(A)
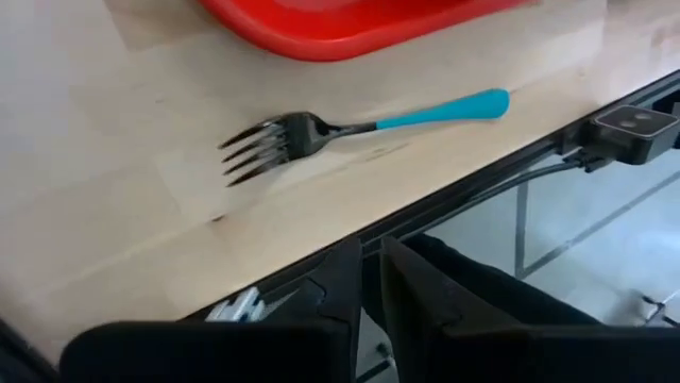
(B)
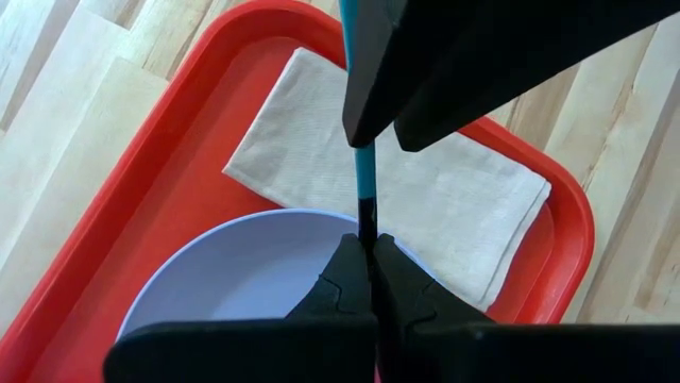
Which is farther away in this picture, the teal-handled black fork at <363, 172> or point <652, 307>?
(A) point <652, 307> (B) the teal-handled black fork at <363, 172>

A

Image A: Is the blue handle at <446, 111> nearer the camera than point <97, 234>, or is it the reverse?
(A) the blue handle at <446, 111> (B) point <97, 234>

B

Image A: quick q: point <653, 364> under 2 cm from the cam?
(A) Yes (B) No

B

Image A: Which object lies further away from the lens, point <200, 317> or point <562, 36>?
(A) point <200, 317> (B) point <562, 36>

B

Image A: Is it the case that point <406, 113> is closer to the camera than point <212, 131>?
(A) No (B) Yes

A

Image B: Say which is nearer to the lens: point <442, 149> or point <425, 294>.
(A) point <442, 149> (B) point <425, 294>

B

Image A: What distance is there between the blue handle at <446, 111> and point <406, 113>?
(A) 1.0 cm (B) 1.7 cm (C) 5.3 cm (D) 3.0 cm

D

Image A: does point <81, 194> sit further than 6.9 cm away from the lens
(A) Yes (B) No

A

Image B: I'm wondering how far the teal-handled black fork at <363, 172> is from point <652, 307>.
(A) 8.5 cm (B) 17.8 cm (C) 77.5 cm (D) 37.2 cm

D

